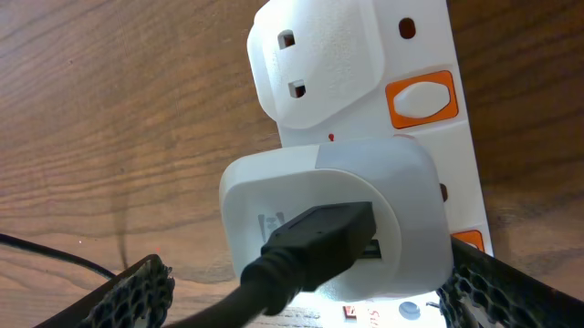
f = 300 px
Q1. Can you tell how far the point at (495, 294) is from the camera? I need it in millimetres.
A1. 64 mm.

Q2. Camera distance of the point at (311, 114)? I need it in millimetres.
A2. 107 mm.

Q3. Roughly how far is the point at (566, 263) from the point at (354, 165) in the actual scene? I need it in millimetres.
A3. 97 mm.

Q4. Does the camera see the point at (118, 46) at a greater distance than the point at (43, 178)? Return a boolean.
A4. False

Q5. Need to know the nearer one: the point at (114, 144) or the point at (354, 165).
A5. The point at (354, 165).

